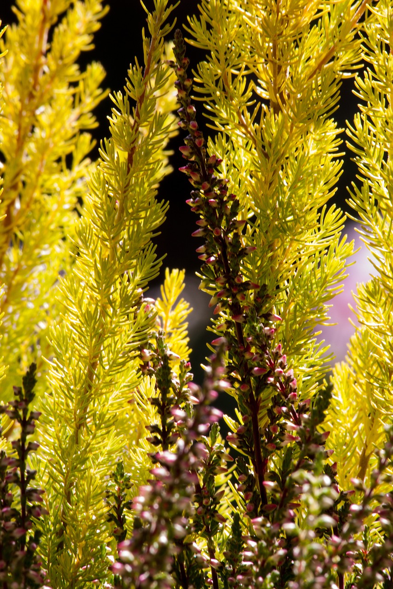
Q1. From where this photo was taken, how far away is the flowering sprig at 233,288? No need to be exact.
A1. 11 in.

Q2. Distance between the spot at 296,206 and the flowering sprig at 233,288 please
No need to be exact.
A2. 2 in.

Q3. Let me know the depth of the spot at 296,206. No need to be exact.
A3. 12 in.

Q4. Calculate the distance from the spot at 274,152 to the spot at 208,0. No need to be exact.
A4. 3 in.

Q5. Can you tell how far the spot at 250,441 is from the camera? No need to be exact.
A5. 11 in.

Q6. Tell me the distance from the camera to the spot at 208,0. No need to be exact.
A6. 13 in.

